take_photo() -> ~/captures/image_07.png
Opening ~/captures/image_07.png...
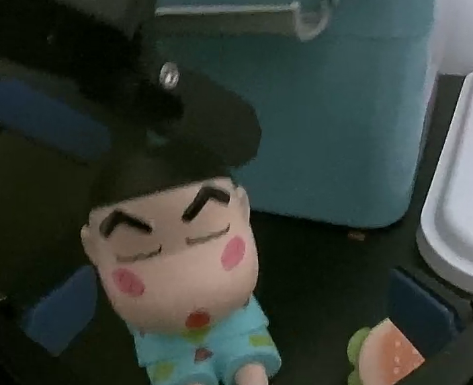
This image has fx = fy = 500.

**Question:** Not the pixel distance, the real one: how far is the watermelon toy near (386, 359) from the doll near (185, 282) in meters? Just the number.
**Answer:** 0.074

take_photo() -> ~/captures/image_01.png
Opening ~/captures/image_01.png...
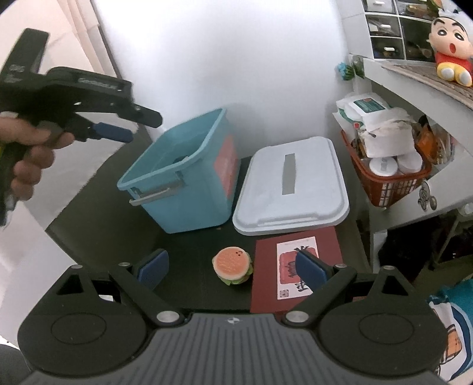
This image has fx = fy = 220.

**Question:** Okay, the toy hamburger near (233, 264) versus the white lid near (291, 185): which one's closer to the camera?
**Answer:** toy hamburger

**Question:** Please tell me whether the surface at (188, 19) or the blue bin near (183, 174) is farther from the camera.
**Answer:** surface at (188, 19)

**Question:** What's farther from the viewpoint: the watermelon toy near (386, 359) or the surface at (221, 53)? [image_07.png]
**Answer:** surface at (221, 53)

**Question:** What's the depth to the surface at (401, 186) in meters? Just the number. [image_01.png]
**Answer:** 0.291

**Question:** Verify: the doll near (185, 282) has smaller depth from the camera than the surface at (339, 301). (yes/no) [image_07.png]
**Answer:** yes

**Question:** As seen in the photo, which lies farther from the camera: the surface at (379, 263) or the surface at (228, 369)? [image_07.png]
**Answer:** surface at (379, 263)

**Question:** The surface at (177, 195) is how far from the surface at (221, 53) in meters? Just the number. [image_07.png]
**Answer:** 0.100

